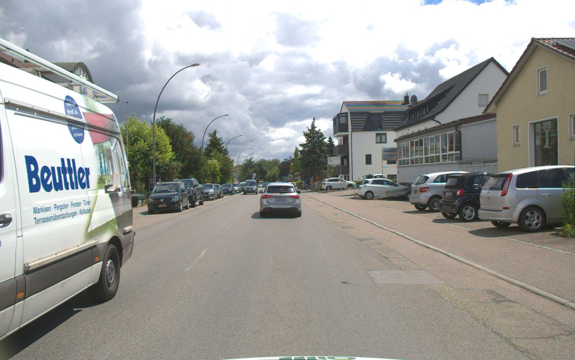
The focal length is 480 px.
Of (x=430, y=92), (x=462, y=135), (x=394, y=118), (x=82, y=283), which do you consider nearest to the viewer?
(x=82, y=283)

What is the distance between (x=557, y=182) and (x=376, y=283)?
7477 millimetres

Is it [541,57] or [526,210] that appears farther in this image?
[541,57]

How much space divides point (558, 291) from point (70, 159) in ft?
21.2

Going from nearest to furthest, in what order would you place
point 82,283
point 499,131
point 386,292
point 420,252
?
point 82,283, point 386,292, point 420,252, point 499,131

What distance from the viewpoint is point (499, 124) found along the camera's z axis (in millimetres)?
23075

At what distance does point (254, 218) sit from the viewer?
20.3 m

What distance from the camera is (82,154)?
5.53m

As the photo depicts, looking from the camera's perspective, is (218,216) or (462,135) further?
(462,135)

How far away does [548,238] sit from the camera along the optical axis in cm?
1065

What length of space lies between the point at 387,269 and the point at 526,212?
18.7 feet

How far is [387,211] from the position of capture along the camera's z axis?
71.4 ft

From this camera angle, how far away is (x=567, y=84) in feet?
58.8

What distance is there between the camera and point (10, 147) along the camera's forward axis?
4054 mm

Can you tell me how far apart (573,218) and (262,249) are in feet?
23.8

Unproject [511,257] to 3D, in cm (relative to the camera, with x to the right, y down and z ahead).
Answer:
(414, 145, 915)

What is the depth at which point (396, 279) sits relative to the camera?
24.6 ft

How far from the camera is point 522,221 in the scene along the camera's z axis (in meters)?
12.1

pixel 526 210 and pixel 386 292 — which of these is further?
pixel 526 210

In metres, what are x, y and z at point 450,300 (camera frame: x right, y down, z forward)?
(2.02, 1.50, 6.15)

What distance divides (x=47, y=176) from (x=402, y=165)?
38.1 meters

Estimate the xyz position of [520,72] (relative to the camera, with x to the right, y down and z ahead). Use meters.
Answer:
(9.94, -4.32, 21.05)

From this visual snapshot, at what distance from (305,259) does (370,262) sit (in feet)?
4.12
